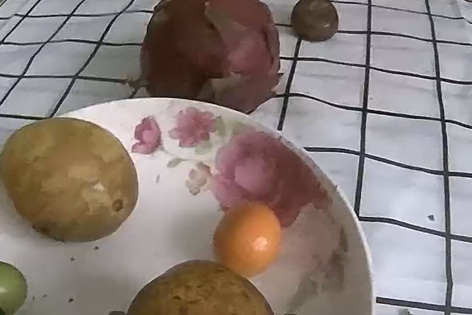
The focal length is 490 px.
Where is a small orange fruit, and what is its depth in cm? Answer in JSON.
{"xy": [247, 240], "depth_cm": 19.0}
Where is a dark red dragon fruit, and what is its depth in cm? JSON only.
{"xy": [210, 49], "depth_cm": 22.1}
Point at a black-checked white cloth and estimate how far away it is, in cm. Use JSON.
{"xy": [471, 142], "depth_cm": 24.2}
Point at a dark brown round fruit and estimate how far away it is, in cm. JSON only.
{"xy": [314, 17], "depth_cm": 29.8}
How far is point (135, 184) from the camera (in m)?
0.211
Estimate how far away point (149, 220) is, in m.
0.228
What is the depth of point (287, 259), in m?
0.203
